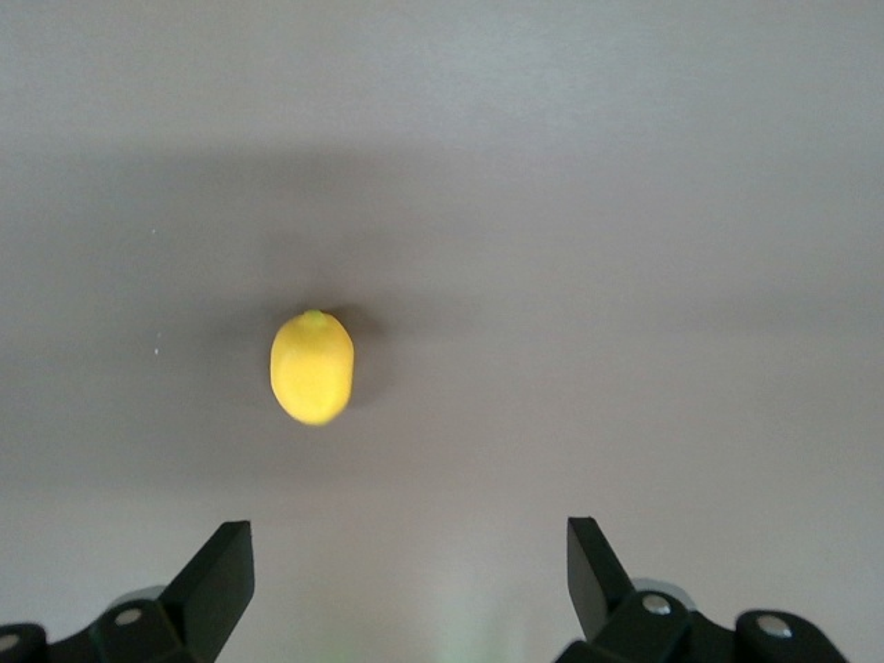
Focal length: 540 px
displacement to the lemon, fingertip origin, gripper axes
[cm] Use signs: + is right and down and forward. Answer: [-8.4, -2.0, +22.8]
